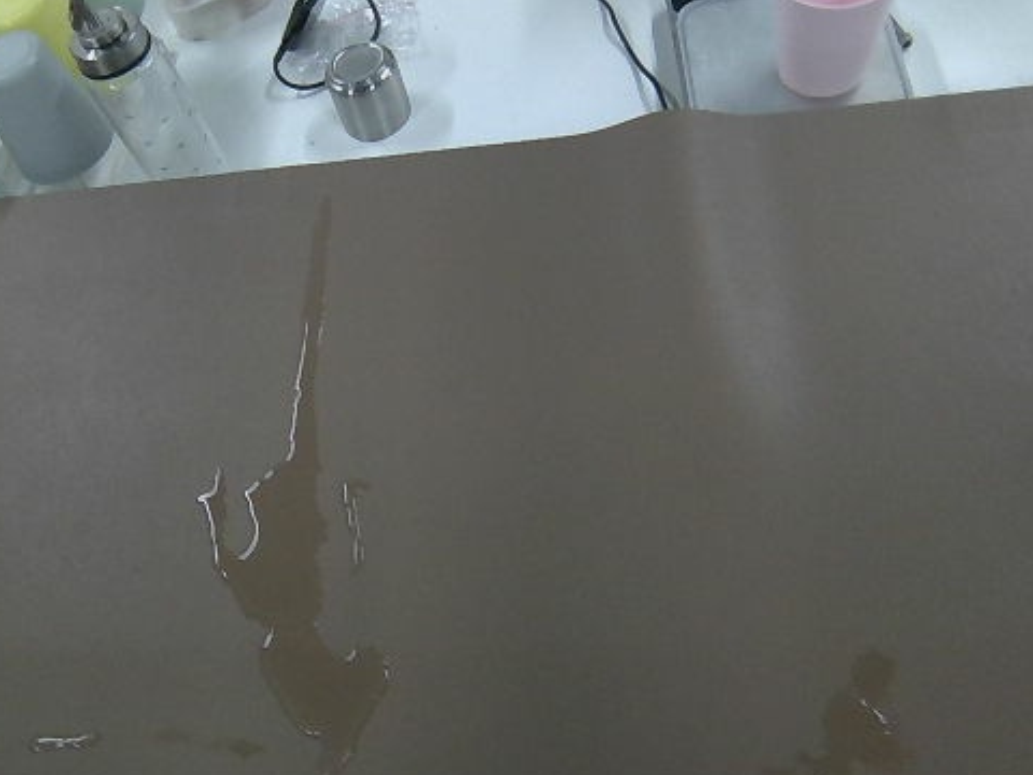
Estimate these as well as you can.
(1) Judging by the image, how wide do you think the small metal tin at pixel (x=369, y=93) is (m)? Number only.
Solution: 0.054
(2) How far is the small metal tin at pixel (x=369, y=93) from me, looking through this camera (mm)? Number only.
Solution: 752
